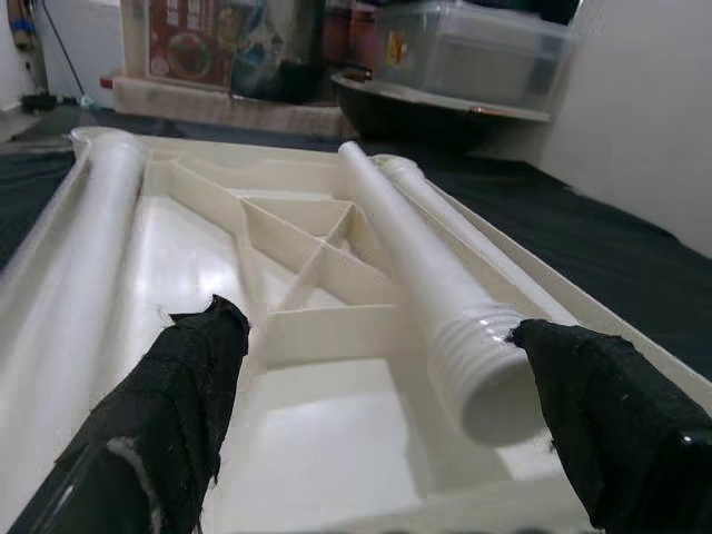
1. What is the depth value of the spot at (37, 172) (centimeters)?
The camera is 41 cm from the spot at (37, 172).
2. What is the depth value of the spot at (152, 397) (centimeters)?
The camera is 6 cm from the spot at (152, 397).
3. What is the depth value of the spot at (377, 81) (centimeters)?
The camera is 90 cm from the spot at (377, 81).
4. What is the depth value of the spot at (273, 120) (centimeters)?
The camera is 107 cm from the spot at (273, 120).
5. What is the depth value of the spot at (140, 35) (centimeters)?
The camera is 97 cm from the spot at (140, 35).
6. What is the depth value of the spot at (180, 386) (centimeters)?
The camera is 7 cm from the spot at (180, 386).
